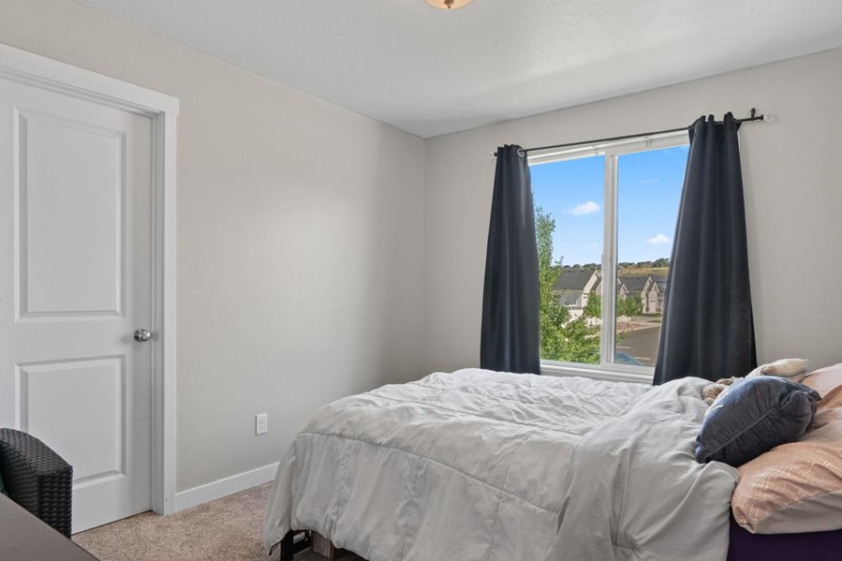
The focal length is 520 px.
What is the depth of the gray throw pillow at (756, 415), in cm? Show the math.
Endpoints: (693, 452), (819, 394)
Actual size ≈ 39.8 cm
Size in the image = √((819 - 693)² + (452 - 394)²) = 139 px
Distance = focal length · actual size / size in the image = 520 · 39.8 / 139 = 148.9 cm
